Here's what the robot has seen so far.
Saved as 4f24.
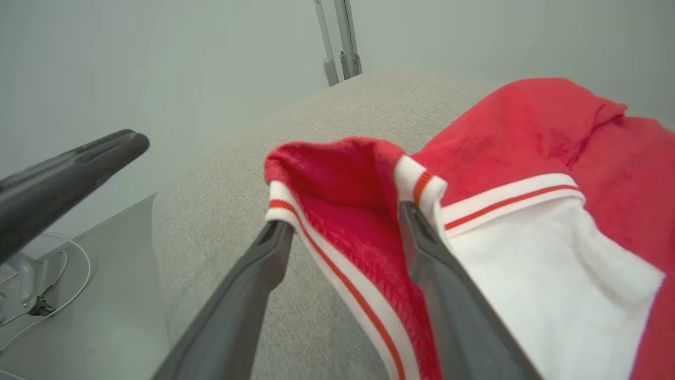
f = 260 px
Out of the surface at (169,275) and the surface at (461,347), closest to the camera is the surface at (461,347).
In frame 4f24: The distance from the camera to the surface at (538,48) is 52.0 centimeters.
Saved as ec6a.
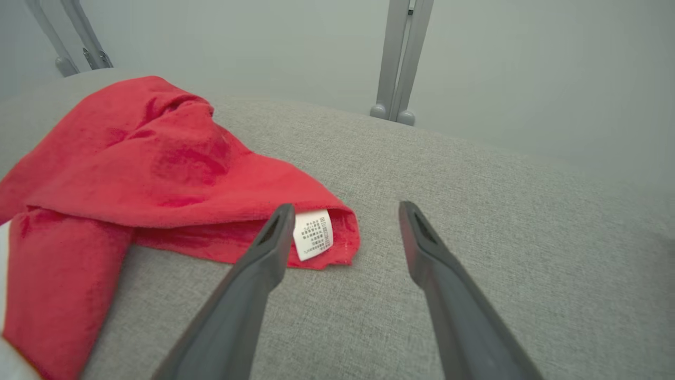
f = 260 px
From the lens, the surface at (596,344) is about 14.7 centimeters away.
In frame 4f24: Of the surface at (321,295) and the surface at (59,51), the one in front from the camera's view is the surface at (321,295).
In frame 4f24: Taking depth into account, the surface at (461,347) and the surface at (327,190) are 8.6 centimeters apart.
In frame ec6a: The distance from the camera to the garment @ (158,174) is 17.4 centimeters.
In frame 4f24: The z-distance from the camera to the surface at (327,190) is 12.9 centimeters.
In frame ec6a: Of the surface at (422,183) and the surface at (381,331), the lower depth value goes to the surface at (381,331).
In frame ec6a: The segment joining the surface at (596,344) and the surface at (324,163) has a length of 23.1 centimeters.
